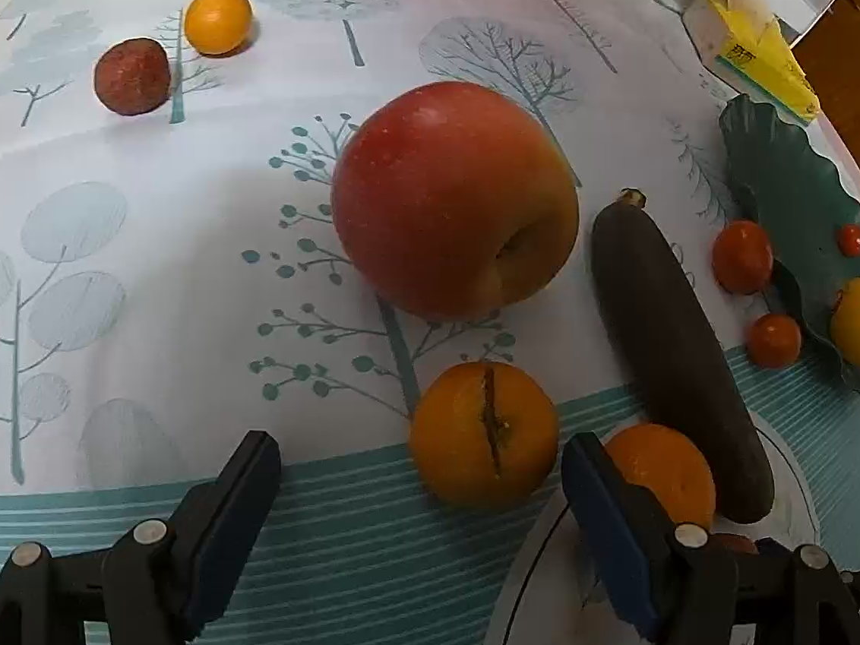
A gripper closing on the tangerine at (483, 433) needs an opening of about 3.9 centimetres.
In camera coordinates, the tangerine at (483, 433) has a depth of 10.7 centimetres.
